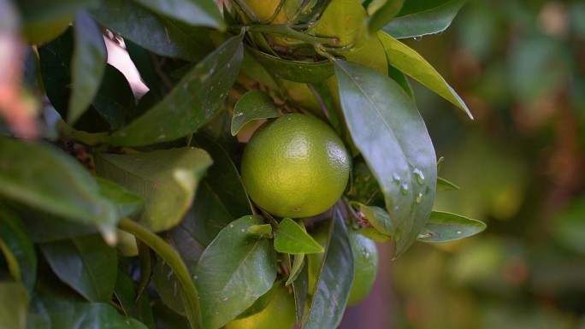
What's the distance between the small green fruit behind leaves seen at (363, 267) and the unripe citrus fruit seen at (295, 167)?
4.2 inches.

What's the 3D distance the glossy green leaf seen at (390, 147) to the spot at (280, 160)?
3.0 inches.

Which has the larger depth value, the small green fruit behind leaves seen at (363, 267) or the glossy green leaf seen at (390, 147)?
The small green fruit behind leaves.

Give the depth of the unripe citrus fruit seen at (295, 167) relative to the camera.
23.6 inches.

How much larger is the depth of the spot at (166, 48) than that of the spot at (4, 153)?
5.2 inches.

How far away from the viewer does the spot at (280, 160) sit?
23.7 inches.

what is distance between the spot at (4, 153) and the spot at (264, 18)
8.2 inches.

